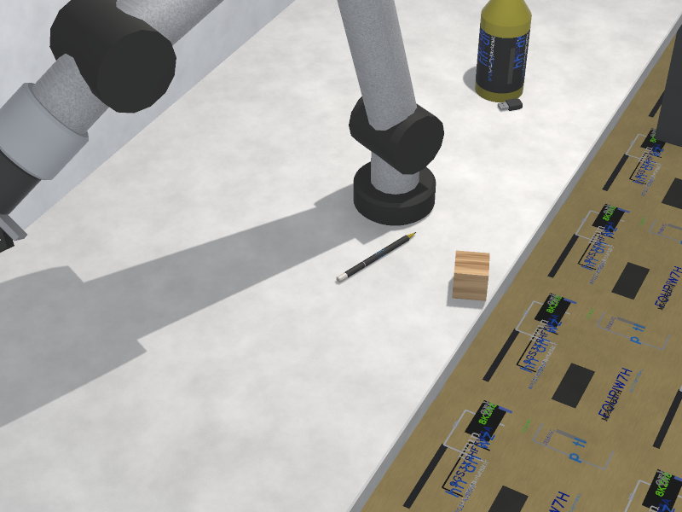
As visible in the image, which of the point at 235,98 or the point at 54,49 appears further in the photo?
the point at 235,98

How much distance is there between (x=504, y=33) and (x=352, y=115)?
0.954 ft

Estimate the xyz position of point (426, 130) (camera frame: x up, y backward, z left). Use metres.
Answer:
(0.144, -1.336, -0.099)

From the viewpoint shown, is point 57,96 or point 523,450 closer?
point 57,96

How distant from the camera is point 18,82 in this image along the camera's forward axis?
1.57m

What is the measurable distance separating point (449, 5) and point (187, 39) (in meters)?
0.43

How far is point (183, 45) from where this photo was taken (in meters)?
1.90

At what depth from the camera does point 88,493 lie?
1.11 meters

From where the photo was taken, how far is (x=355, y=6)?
1.19 metres

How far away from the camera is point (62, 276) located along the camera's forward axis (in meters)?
1.34

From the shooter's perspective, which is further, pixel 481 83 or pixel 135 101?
pixel 481 83

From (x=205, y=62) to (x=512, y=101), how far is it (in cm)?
61.5

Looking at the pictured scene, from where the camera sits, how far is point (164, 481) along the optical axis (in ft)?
3.67

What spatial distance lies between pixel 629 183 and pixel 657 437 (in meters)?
0.80

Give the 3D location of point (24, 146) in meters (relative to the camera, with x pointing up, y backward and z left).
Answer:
(0.093, -0.983, 0.268)

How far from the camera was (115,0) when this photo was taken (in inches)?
39.70

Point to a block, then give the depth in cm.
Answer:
[471,276], 128.2 cm

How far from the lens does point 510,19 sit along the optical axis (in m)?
1.52
